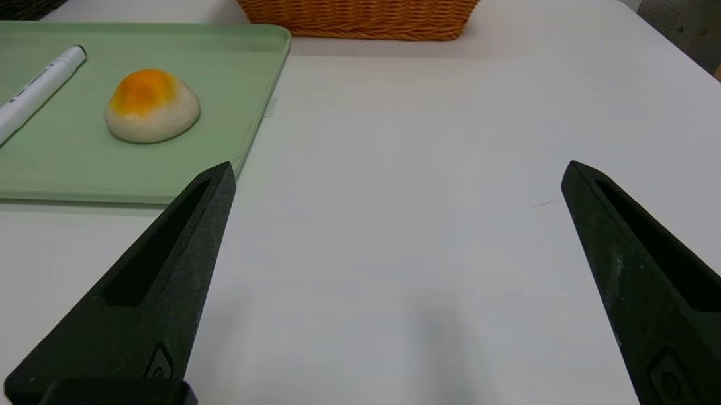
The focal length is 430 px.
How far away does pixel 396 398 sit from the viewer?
17.8cm

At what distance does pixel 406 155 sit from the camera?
29.8cm

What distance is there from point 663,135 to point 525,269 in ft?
0.612

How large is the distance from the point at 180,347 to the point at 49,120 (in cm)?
33.1

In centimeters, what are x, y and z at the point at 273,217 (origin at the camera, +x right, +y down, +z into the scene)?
(-5.1, 0.9, 25.3)

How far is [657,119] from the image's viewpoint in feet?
1.088

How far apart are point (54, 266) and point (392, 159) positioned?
0.206m

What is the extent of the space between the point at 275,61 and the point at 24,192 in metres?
0.228

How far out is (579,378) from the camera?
0.183 m

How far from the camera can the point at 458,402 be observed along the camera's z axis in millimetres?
176

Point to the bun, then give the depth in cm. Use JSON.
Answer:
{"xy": [151, 106], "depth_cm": 29.4}

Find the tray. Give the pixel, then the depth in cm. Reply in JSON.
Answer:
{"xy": [98, 171], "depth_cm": 28.2}

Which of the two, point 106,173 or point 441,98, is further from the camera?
point 441,98

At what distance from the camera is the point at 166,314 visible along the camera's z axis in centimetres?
7.7

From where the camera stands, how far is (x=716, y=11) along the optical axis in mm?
758

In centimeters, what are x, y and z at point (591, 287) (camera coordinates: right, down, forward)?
(11.7, 4.3, 21.6)

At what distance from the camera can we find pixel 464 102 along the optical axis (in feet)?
1.147

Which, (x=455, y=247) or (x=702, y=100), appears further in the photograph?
(x=702, y=100)
